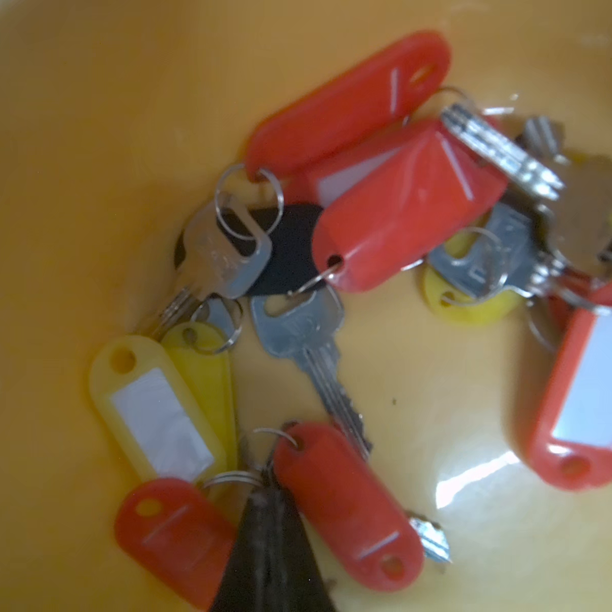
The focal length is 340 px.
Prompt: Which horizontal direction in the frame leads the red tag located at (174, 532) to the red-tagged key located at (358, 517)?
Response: Right

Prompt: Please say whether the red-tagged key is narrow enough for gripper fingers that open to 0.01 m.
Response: No

